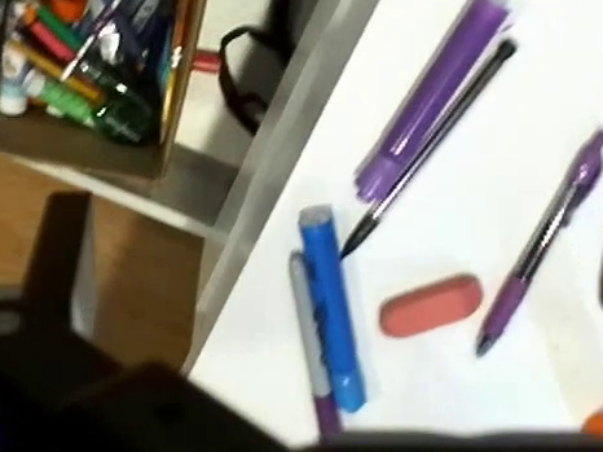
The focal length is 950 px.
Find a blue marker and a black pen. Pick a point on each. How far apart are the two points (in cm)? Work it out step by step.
Blue marker: at (317, 231), depth ~ 50.9 cm
Black pen: at (472, 88), depth ~ 48.9 cm
Difference across the image ~ 10.8 cm
Depth difference = 50.9 - 48.9 = 2.0 cm
Distance = sqrt(difference across the image**2 + depth difference**2) = sqrt(10.8**2 + 2.0**2) = 11.0 cm
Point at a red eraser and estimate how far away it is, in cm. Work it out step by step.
Location: (444, 302)
Edge pixels: (379, 324), (482, 288)
Apparent span = sqrt((482 - 379)**2 + (324 - 288)**2) = 109 px
True span ~ 5.9 cm
Distance from the camera = focal length * true span / apparent span = 950 * 5.9 / 109 = 51.4 cm
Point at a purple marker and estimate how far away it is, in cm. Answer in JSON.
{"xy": [484, 14], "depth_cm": 46.5}
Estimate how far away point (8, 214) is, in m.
1.342
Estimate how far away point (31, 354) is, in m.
0.110
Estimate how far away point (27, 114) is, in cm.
77.0
